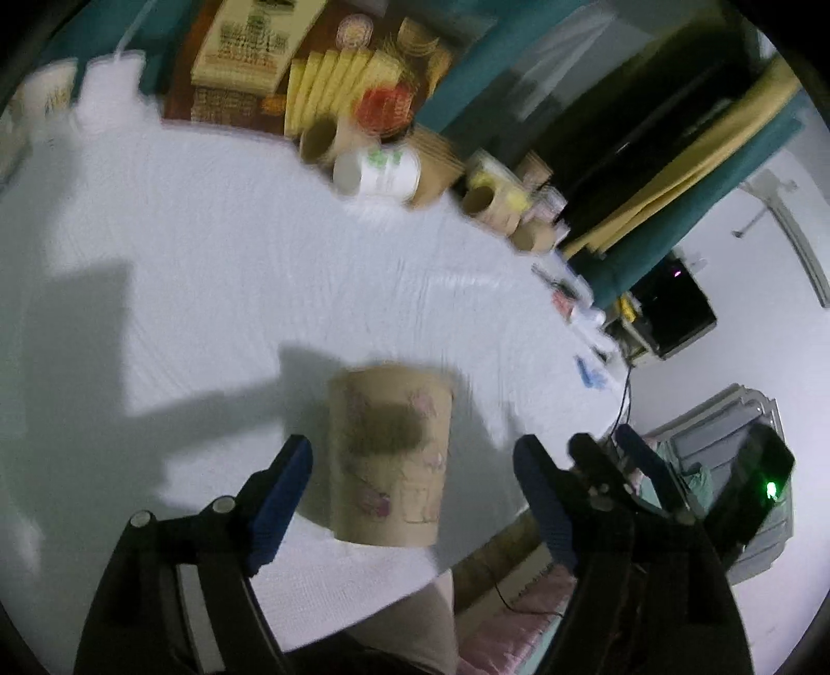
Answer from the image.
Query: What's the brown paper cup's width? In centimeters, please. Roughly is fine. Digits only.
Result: 6
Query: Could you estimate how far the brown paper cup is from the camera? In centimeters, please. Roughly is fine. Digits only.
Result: 14
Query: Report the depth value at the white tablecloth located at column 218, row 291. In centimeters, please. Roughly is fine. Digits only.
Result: 19
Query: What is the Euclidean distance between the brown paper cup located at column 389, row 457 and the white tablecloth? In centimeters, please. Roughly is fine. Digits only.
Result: 16
